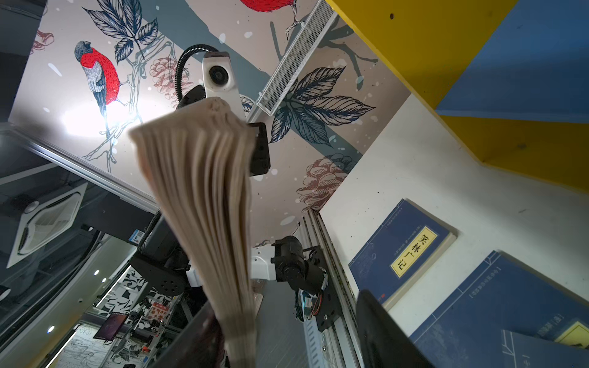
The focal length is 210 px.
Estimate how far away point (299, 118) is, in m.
0.702
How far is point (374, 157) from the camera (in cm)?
62.3
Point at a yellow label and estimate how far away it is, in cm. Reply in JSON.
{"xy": [426, 236], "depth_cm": 35.1}
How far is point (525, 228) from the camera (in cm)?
26.4
